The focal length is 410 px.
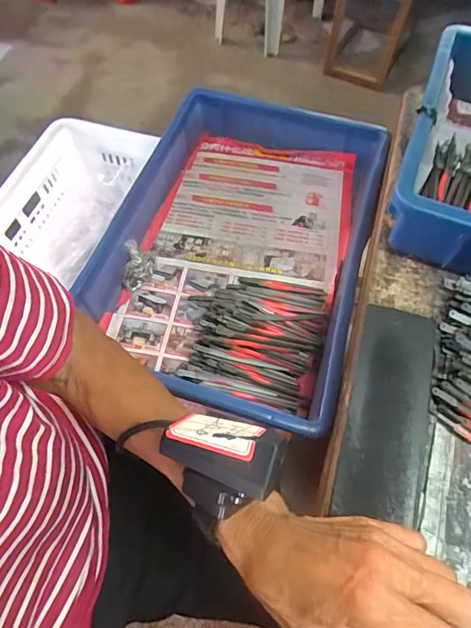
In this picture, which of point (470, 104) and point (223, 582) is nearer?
point (223, 582)

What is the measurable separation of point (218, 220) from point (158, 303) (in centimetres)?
14.0

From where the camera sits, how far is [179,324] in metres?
0.481

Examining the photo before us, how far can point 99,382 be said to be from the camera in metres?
0.298

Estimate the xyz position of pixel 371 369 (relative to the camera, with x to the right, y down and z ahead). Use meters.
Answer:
(0.110, 0.045, 0.336)

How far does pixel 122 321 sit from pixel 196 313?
86mm

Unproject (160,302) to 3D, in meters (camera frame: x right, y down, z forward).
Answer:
(-0.089, -0.014, 0.494)

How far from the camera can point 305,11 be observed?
1192mm

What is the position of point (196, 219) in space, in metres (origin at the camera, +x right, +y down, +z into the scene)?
(-0.052, -0.125, 0.548)

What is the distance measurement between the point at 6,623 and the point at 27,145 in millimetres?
1263

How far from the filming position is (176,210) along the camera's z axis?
55.4cm

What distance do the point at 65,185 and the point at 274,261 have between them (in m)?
0.384

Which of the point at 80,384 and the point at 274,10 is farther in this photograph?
the point at 274,10

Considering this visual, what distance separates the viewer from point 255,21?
4.376 feet

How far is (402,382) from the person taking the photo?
33.0 centimetres

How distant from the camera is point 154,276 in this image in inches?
20.10

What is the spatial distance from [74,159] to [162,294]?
1.063 ft

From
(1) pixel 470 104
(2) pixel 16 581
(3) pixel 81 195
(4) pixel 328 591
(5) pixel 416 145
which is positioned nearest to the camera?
(4) pixel 328 591

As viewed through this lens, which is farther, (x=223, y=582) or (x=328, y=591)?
(x=223, y=582)

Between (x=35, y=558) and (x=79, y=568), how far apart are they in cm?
4.9

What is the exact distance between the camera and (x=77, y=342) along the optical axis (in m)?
0.307

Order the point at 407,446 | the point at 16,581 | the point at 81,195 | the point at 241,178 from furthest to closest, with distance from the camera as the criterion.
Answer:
the point at 81,195
the point at 241,178
the point at 407,446
the point at 16,581

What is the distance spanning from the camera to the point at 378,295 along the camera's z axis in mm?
377
